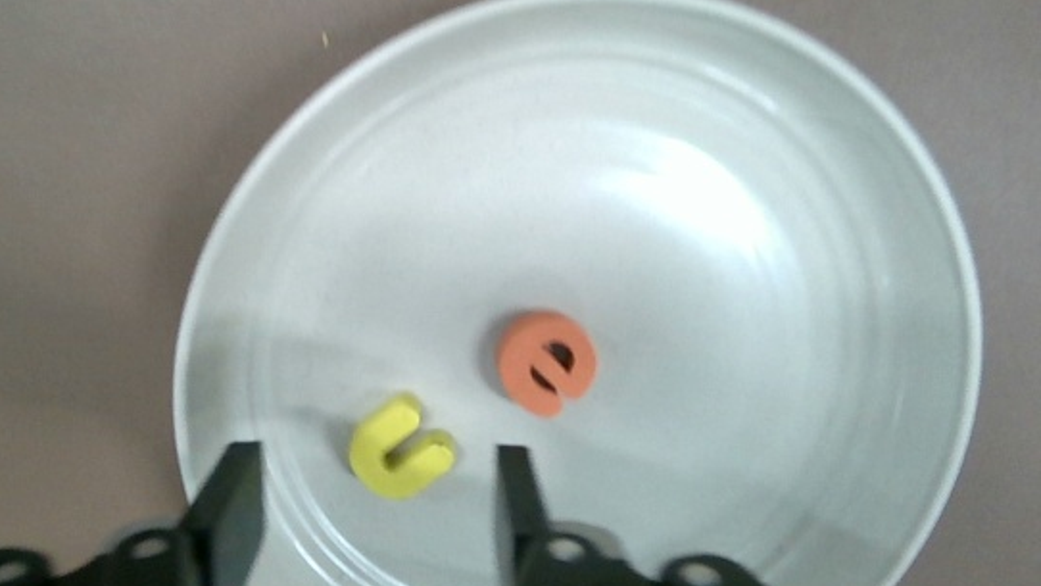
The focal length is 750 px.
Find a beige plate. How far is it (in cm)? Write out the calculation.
Position in the image: (677, 195)
Edge pixels: (176, 357), (978, 292)
Size in the image = √((978 − 176)² + (357 − 292)²) = 805 px
Real size ≈ 19.2 cm
Depth = focal length × real size / size in the image = 750 × 19.2 / 805 = 17.9 cm
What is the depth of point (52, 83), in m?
0.18
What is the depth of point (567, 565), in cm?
11.1
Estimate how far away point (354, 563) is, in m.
0.20
